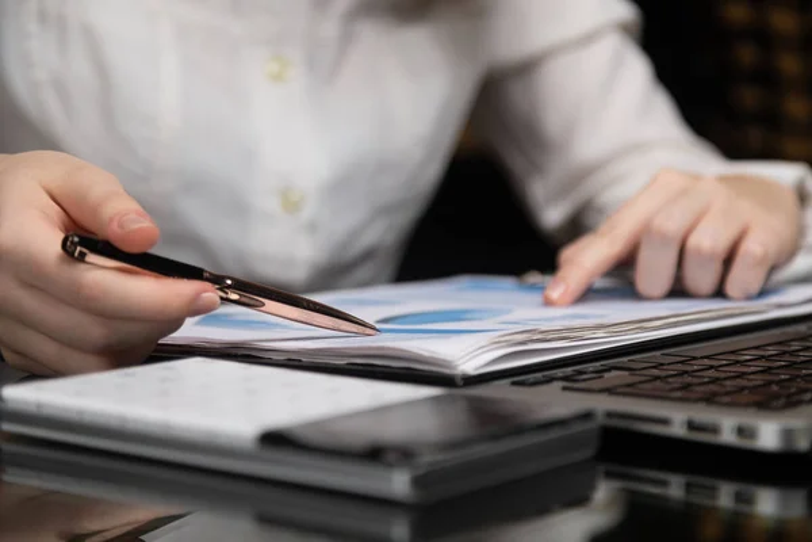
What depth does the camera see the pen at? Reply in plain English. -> I'd say 673 millimeters.
